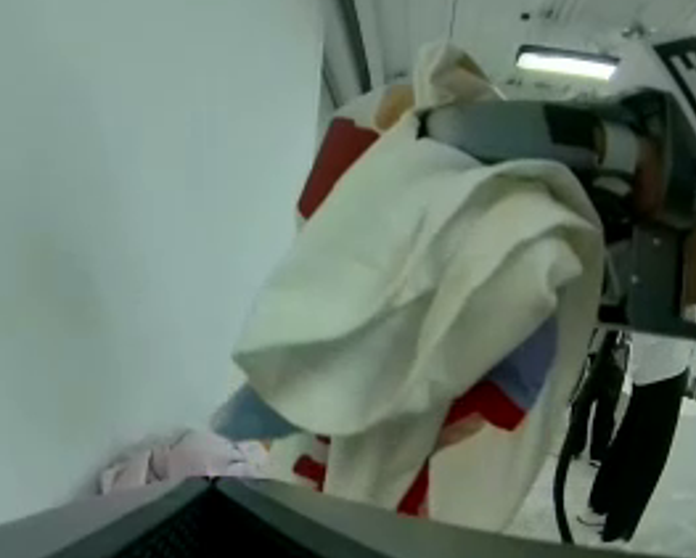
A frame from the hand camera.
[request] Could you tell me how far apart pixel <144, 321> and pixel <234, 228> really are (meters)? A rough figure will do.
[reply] 0.44 meters
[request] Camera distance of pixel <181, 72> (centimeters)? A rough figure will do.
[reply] 69 centimeters
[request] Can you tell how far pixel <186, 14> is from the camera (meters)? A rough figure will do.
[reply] 0.68 meters
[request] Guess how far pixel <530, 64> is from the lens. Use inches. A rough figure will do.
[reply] 95 inches
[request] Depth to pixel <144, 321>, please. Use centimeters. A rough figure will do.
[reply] 66 centimeters
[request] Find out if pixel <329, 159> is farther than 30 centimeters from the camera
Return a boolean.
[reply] false
